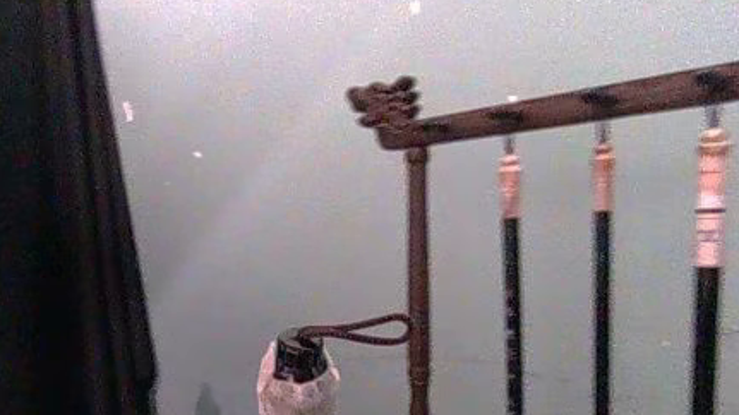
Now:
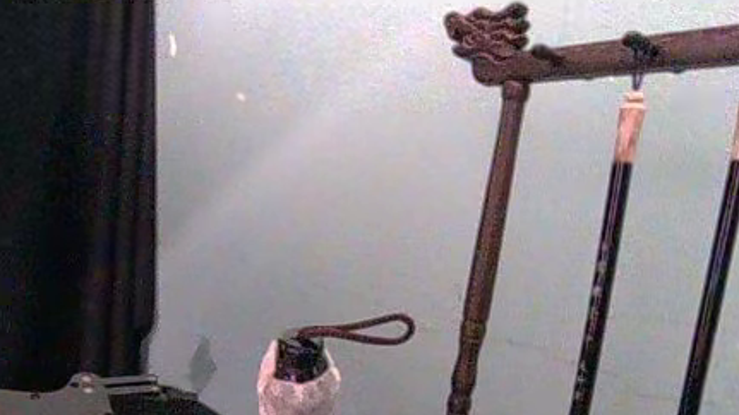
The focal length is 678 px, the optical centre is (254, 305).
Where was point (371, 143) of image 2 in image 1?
[319, 188]
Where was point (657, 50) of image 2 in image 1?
[521, 116]
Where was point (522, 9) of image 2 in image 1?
[409, 82]
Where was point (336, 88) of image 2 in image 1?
[280, 139]
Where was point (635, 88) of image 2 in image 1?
[509, 152]
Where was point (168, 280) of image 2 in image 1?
[162, 333]
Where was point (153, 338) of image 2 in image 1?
[158, 388]
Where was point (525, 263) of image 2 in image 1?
[473, 286]
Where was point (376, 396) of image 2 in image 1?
out of view
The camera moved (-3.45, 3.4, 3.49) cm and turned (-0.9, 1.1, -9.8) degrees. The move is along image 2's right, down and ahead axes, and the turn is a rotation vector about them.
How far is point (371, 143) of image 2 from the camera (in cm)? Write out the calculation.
Same point in image 1: (319, 188)
Lens distortion: small
Corrected for the turn = (319, 188) rotated by (0.9, -1.1, 9.8) degrees = (326, 189)
Shift in y = 189 - 143 = 46 px
Pixels from centre = 189 - 305 = -116 px
Depth = (focal length × move down - pixels from centre × move ahead) / shift = (678 × 3.4 - (-116) × 3.49) / 46 = (2305.2 - (-404.84)) / 46 = 2710.04 / 46 = 58.9 cm
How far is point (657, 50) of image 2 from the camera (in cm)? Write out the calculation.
Same point in image 1: (521, 116)
Lens distortion: small
Corrected for the turn = (521, 116) rotated by (0.9, -1.1, 9.8) degrees = (536, 153)
Shift in x = 536 - 657 = -121 px
Pixels from centre = 536 - 254 = 282 px
Depth = (focal length × move right - pixels from centre × move ahead) / shift = (678 × (-3.45) - 282 × 3.49) / (-121) = (-2339.1 - 984.18) / (-121) = -3323.28 / (-121) = 27.5 cm
